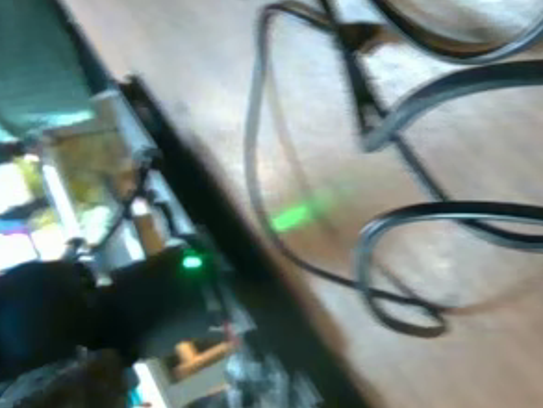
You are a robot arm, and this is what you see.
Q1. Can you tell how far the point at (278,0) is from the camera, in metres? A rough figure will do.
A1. 0.24 metres from the camera.

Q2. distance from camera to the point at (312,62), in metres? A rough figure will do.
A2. Estimated at 0.24 metres.

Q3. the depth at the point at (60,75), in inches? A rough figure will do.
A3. The depth is 55 inches.

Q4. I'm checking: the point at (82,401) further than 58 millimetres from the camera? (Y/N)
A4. Y

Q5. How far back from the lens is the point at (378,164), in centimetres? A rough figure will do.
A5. Around 22 centimetres.

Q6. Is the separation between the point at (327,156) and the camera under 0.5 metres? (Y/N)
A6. Y

